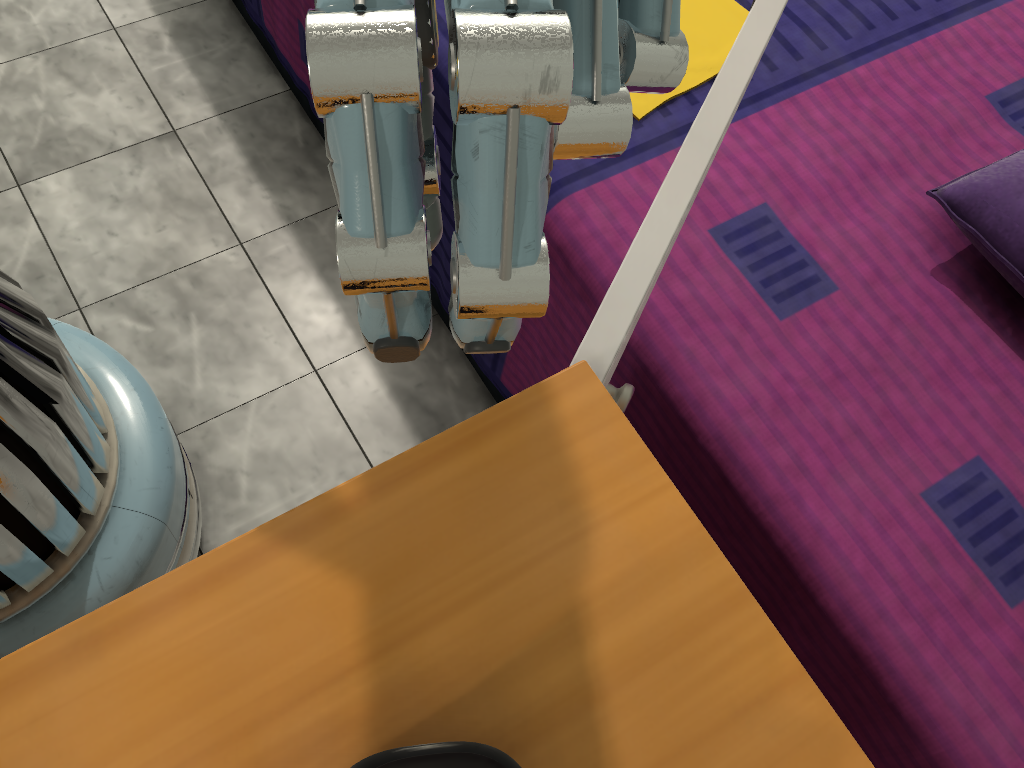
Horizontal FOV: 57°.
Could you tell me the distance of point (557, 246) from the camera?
3.295 feet

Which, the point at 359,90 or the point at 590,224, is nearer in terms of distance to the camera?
the point at 359,90

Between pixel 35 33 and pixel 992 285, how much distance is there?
5.143 ft

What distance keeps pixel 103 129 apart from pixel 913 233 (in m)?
1.267

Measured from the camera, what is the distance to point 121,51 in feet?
5.426

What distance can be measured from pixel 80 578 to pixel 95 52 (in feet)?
3.406

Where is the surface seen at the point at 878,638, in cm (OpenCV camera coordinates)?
(32.0, 22.3, 82.9)

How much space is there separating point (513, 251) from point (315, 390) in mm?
1279

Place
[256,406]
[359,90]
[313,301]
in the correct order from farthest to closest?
1. [313,301]
2. [256,406]
3. [359,90]

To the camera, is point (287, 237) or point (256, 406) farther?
point (287, 237)

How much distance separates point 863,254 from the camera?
3.304 ft

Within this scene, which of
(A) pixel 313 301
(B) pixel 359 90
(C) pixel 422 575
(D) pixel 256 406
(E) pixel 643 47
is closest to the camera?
(B) pixel 359 90

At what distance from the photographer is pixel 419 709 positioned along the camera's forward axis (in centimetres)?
29.8

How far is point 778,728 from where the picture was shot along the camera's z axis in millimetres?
308

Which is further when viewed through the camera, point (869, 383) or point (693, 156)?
point (869, 383)

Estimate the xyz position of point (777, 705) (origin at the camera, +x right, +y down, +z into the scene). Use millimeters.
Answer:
(87, 106, 312)

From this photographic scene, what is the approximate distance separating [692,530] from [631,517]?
0.073 feet

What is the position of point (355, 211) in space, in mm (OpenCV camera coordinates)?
(-27, -30, 164)

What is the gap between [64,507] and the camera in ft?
3.279

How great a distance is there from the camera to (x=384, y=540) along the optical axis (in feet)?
1.052

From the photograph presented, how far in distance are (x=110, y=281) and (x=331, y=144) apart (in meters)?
1.416

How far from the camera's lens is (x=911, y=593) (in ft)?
2.766

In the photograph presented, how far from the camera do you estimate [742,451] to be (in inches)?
35.19
